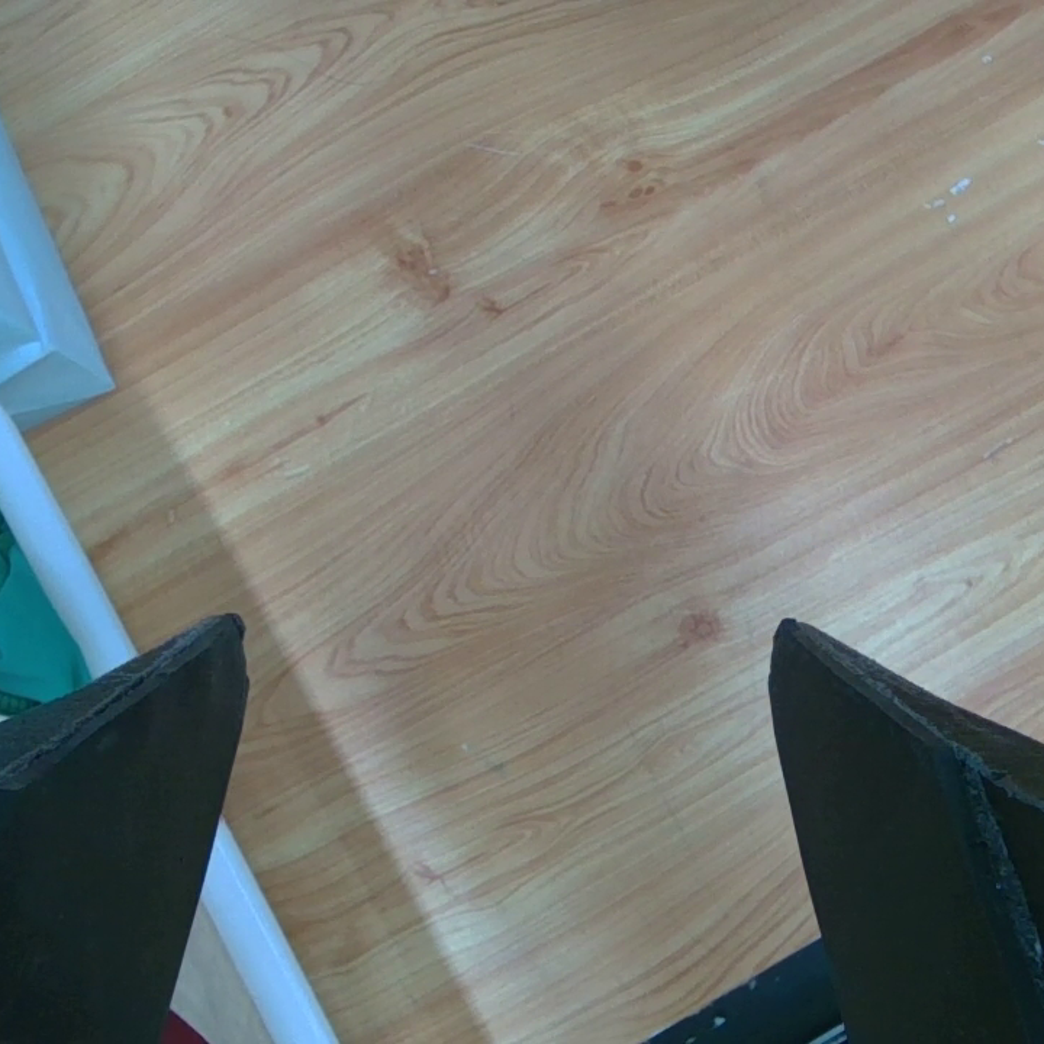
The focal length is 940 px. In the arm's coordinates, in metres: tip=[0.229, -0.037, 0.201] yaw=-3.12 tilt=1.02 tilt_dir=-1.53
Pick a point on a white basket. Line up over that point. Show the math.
White basket: pixel (38, 512)
Going straight down, the gripper lands at: (524, 658)
Error right in the picture ~ -0.124 m
Error up in the picture ~ 0.036 m
Picture right, in the arm's axes = (cos(yaw), sin(yaw)) = (cos(-3.12), sin(-3.12)) = (-1.000, -0.022)
Picture up, in the arm's axes = (-sin(yaw), cos(yaw)) = (0.022, -1.000)
Move = error right * picture right + error up * picture up = -0.124 * (-1.000, -0.022) + 0.036 * (0.022, -1.000) = (0.125, -0.033) m
Target = tip + move = (0.229, -0.037) + (0.125, -0.033) = (0.354, -0.070) m
Distance to move = sqrt(0.125**2 + (-0.033)**2) = 0.129 m
Lined up before the move (within 0.02 m)? 0.129 >= 0.02, so no
